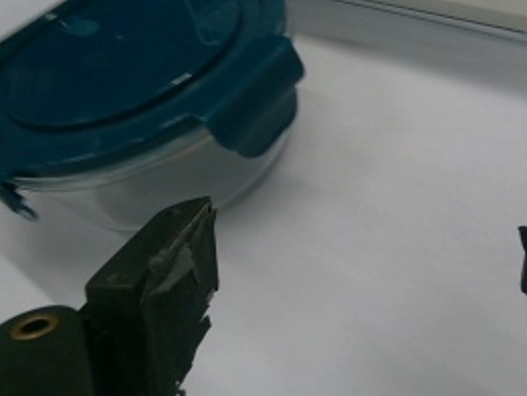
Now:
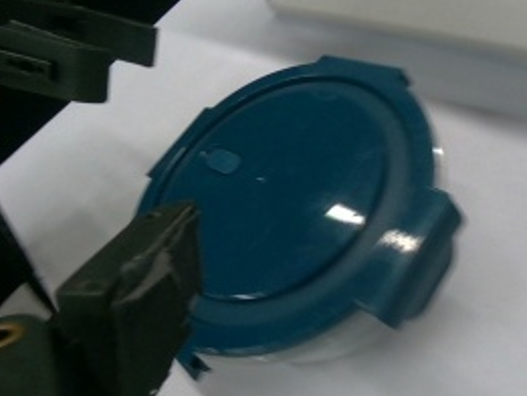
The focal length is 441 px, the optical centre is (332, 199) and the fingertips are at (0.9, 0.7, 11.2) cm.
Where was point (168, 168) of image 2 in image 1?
[24, 37]
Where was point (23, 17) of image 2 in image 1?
out of view
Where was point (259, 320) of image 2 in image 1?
[85, 137]
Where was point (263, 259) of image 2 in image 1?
[102, 93]
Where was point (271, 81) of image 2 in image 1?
out of view
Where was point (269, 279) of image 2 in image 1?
[103, 106]
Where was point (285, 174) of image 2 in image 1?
[142, 34]
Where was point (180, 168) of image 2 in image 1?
[37, 36]
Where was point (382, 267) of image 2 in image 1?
[219, 90]
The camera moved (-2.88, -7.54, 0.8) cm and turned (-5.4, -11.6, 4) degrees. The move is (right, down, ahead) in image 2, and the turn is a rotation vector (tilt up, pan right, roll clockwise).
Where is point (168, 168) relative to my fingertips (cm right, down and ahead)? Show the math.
Same point in image 1: (24, 37)
Lens distortion: small
With the camera's turn undone = (24, 37) rotated by (5.4, 11.6, -4) degrees = (123, 27)
Parallax in y = 27 - 168 = -141 px
Pixels from centre = 27 - 199 = -172 px
Depth = (focal length × move down - pixels from centre × move ahead) / parallax = (441 × (-7.54) - (-172) × 0.8) / (-141) = (-3325.14 - (-137.6)) / (-141) = -3187.54 / (-141) = 22.6 cm
Right of the camera = (x - centre x) × depth / focal length = (168 - 332) × 22.6 / 441 = -8.4 cm
Down from the camera = (y - centre y) × depth / focal length = (168 - 199) × 22.6 / 441 = -1.6 cm
Offset = (right, down, depth) - fingertips = (-8.4, -1.6, 22.6) - (0.9, 0.7, 11.2) = (-9.3, -2.3, 11.4) cm
Would closing now pinch that exact spot? no
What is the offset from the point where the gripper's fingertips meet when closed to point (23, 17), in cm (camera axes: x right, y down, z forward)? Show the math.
Same point in image 1: out of view, so can't triangulate
Estimated depth ≈ 22.5 cm
Right of the camera ≈ -16.0 cm
Down from the camera ≈ -9.4 cm
Offset = (right, down, depth) - fingertips = (-16.0, -9.4, 22.5) - (0.9, 0.7, 11.2) = (-16.9, -10.1, 11.3) cm
Would closing now pinch that exact spot? no
